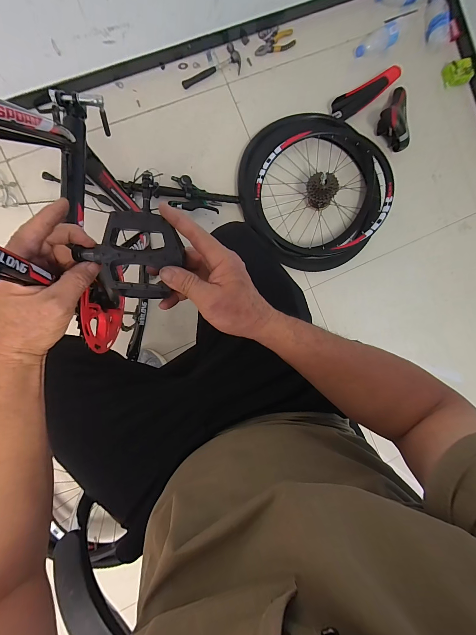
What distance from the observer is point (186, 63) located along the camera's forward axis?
0.909m

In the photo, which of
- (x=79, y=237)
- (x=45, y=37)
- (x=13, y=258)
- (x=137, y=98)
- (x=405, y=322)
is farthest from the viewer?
(x=405, y=322)

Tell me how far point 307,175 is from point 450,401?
2.990 ft

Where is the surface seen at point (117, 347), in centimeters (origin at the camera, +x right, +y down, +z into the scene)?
(-41.3, 10.4, 91.2)

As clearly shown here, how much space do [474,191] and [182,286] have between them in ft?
3.915

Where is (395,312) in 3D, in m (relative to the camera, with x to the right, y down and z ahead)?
(0.626, -0.021, 1.057)

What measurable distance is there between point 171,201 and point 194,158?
0.584 ft

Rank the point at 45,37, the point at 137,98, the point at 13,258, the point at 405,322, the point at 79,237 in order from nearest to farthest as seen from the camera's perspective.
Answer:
the point at 13,258 < the point at 79,237 < the point at 45,37 < the point at 137,98 < the point at 405,322

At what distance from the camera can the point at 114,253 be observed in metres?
0.285

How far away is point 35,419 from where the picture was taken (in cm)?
27.1

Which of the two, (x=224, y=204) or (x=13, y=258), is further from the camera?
(x=224, y=204)

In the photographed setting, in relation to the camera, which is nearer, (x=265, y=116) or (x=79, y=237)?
(x=79, y=237)

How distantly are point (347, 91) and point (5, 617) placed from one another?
1403mm

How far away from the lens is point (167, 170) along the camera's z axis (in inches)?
36.62

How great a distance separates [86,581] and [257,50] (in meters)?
1.433

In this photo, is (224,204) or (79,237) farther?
(224,204)

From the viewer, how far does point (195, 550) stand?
8.96 inches

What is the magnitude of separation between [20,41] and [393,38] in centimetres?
117.0

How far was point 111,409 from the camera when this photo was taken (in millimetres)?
437

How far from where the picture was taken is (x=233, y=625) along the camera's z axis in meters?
0.181

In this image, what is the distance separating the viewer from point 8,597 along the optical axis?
221 millimetres

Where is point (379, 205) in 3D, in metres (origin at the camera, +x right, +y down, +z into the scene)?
(0.504, -0.398, 0.941)

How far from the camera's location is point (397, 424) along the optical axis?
272 millimetres
